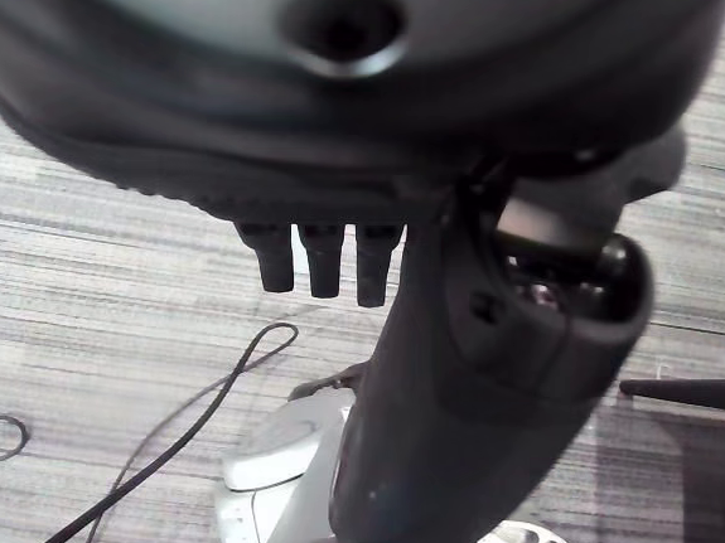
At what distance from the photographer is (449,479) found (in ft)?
0.25

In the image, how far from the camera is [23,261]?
2.285 feet

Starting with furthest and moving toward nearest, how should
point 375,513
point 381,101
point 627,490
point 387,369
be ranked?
1. point 627,490
2. point 375,513
3. point 387,369
4. point 381,101

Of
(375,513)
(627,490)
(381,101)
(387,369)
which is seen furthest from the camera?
(627,490)

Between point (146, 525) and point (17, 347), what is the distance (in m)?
0.38

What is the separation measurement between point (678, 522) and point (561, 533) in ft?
0.69

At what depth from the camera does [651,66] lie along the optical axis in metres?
0.04

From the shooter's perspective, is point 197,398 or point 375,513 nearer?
point 375,513

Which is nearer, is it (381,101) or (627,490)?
(381,101)

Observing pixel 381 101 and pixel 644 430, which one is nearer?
pixel 381 101

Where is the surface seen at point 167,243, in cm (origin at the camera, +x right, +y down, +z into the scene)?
(-35.7, -4.9, 71.3)

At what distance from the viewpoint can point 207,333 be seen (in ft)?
2.23

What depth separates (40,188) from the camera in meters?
0.73

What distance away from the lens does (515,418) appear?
60mm

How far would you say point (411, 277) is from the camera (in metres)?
0.07

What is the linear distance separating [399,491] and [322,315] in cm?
61.4

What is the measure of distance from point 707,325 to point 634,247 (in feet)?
2.75

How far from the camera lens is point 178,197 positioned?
0.07m

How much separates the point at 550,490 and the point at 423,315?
70.8 cm

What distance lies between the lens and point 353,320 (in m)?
0.69

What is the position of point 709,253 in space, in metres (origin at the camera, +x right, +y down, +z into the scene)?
(0.631, -0.031, 0.684)

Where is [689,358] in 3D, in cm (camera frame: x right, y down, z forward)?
(57.0, 15.2, 64.9)

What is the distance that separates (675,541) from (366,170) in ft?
2.92
